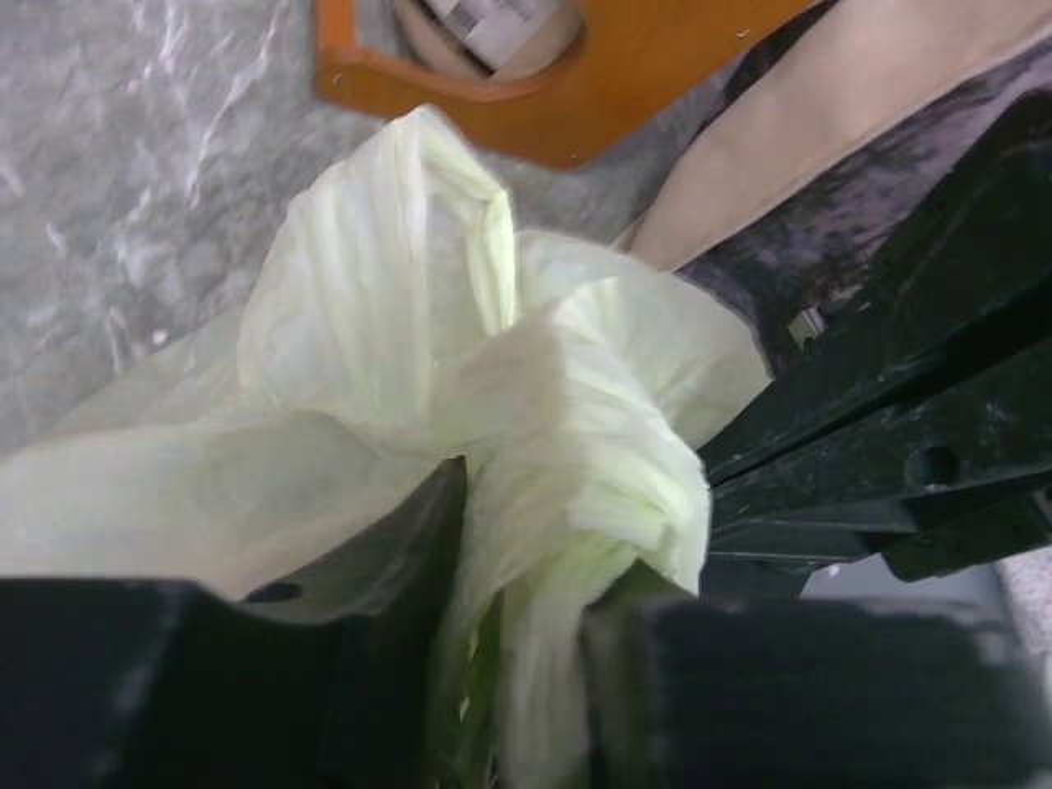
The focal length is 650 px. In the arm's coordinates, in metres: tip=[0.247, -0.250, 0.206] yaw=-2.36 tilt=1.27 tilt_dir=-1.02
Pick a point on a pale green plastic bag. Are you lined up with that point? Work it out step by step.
Pale green plastic bag: pixel (411, 336)
Going straight down, the gripper lands at: (270, 536)
Offset right in the picture ≈ -0.014 m, ignoring height (the point only appears right of the landing spot because of the viewpoint)
Offset up in the picture ≈ 0.040 m
Picture right, in the arm's axes = (cos(yaw), sin(yaw)) = (cos(-2.36), sin(-2.36)) = (-0.710, -0.704)
Picture up, in the arm's axes = (-sin(yaw), cos(yaw)) = (0.704, -0.710)
Move = offset right * picture right + offset up * picture up = -0.014 * (-0.710, -0.704) + 0.040 * (0.704, -0.710) = (0.038, -0.019) m
Goal = tip + move = (0.247, -0.250) + (0.038, -0.019) = (0.285, -0.269) m
Length of the move = sqrt(0.038^2 + (-0.019)^2) = 0.042 m
Lined up (within 0.02 m)? 0.042 >= 0.02, so no
